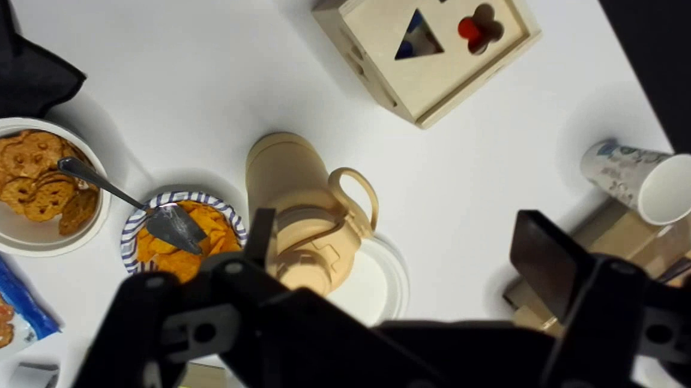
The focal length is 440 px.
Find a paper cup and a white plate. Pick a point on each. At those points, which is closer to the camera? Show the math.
Paper cup: pixel (621, 178), depth ≈ 55.8 cm
White plate: pixel (372, 288), depth ≈ 64.2 cm
Depths: 55.8 < 64.2
Closer: paper cup
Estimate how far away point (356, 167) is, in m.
0.575
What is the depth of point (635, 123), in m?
0.617
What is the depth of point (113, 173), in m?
0.527
